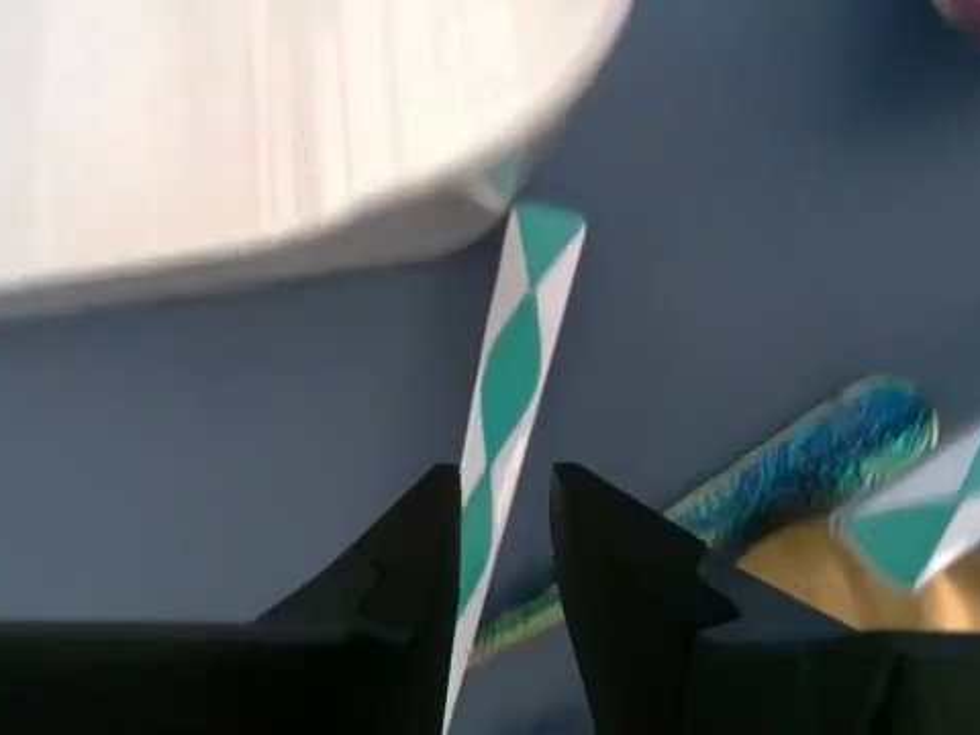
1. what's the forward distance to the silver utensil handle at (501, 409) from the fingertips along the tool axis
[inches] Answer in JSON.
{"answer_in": 0.9}
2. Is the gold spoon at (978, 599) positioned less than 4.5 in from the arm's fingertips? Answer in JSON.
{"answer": true}
